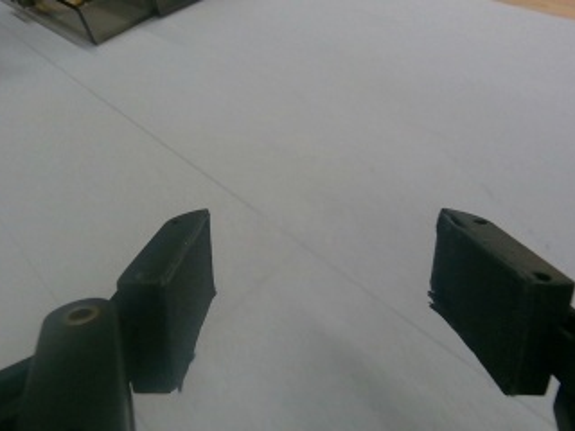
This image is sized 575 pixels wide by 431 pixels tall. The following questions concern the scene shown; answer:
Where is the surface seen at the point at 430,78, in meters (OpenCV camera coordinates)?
(0.096, -0.092, 0.261)

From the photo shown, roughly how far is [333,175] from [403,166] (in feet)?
0.125

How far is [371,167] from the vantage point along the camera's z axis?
0.688 ft

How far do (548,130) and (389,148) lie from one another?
0.093 metres

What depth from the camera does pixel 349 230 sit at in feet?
0.604

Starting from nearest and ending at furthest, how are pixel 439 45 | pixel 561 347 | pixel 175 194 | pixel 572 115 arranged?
pixel 561 347, pixel 175 194, pixel 572 115, pixel 439 45

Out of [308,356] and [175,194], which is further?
[175,194]

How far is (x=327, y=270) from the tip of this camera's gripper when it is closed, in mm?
62

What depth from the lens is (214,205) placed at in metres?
0.200

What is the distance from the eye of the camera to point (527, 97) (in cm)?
24.1

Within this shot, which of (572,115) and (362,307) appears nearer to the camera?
(362,307)

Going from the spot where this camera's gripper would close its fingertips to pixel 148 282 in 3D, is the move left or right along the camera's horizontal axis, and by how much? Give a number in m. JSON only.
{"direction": "left", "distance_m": 0.033}

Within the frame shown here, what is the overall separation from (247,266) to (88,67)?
0.228m

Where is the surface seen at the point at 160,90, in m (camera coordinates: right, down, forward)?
(-0.088, -0.087, 0.273)

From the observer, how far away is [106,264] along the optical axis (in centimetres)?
18.1

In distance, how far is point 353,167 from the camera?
210mm

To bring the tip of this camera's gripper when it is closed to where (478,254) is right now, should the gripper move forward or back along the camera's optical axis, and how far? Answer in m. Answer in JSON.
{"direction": "back", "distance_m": 0.031}

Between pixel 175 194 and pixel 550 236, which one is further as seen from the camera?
pixel 175 194

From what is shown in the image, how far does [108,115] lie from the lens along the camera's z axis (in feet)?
0.841

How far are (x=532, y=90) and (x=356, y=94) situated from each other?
4.37 inches

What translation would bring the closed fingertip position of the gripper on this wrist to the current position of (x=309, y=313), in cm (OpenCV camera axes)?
(0.0, 3.3, 4.6)

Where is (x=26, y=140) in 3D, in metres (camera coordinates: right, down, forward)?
(-0.164, -0.047, 0.244)

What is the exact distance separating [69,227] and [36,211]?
0.025 metres

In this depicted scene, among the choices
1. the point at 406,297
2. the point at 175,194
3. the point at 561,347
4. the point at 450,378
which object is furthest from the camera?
the point at 175,194

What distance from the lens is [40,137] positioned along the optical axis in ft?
0.807

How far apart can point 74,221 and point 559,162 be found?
0.254m

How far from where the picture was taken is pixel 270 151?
0.733ft
